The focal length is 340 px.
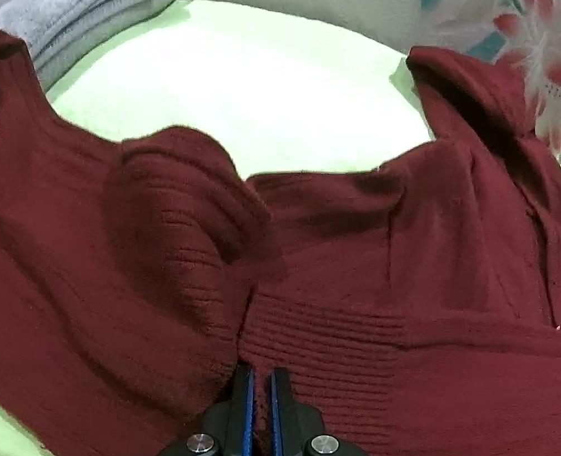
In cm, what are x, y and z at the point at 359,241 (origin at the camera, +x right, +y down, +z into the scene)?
(3.8, 0.6, 16.2)

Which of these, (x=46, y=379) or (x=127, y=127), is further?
(x=127, y=127)

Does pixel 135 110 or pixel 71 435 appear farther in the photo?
pixel 135 110

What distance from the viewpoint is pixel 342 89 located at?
0.261 m

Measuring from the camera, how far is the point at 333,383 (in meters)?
0.113

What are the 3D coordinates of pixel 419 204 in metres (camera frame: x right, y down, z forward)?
(0.075, -0.015, 0.176)

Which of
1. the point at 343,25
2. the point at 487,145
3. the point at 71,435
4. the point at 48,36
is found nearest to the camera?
the point at 71,435

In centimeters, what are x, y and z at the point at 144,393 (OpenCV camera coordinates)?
(-4.1, 4.9, 8.9)

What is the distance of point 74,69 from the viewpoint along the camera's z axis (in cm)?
21.1

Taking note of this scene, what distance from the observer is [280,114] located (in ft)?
0.728

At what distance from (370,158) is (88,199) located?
17.0 cm

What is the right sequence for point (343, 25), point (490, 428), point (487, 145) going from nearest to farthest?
point (490, 428) < point (487, 145) < point (343, 25)

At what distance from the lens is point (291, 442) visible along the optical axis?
68 millimetres

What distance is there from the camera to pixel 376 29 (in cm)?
31.2

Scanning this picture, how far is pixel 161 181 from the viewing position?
11.5 centimetres

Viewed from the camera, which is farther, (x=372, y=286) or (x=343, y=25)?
(x=343, y=25)

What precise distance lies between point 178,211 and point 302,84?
0.181 meters

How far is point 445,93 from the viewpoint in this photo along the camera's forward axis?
0.263 m

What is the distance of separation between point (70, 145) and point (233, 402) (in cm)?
13.9

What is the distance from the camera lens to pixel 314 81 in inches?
10.10

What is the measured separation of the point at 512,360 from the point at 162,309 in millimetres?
165

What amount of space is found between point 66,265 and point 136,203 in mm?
34
